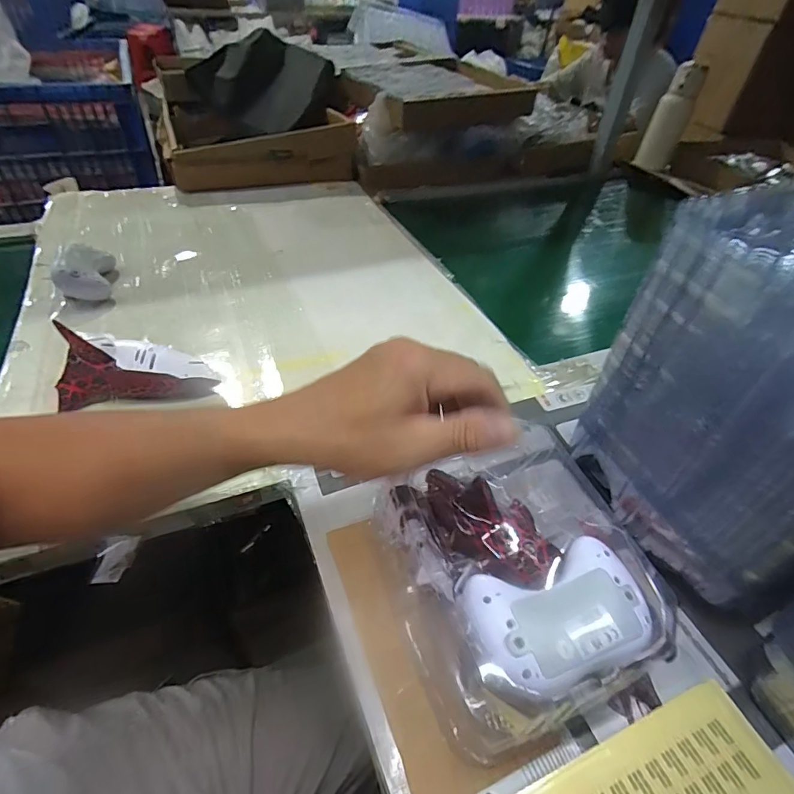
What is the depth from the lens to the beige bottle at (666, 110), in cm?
112.0
